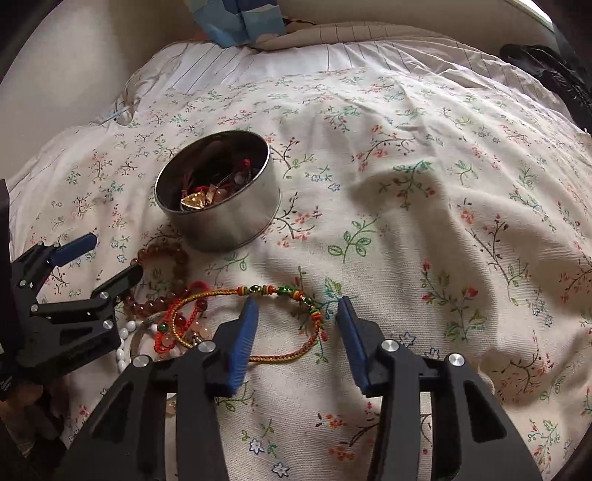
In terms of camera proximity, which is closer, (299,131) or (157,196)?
(157,196)

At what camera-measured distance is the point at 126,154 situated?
0.33 metres

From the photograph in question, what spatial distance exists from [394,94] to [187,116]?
14.94 inches

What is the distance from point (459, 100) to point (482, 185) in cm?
22.6

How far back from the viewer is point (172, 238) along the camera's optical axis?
185 millimetres

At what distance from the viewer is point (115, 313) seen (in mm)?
146

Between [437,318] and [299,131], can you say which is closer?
[437,318]

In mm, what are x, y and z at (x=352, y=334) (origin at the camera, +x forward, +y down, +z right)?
(87, 35, 23)

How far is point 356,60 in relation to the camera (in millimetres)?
385

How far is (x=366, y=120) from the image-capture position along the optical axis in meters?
0.19

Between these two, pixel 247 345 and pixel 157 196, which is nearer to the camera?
pixel 247 345

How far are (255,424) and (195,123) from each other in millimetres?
422

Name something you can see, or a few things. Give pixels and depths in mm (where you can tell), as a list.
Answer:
- braided cord bracelet [292, 355]
- floral bed [426, 229]: 124 mm

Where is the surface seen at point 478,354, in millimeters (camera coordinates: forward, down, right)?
(74, 51, 86)

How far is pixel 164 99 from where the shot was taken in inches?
16.67

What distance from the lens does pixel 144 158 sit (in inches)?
11.22

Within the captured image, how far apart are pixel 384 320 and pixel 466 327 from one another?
0.05 meters

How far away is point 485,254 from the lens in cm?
10.7
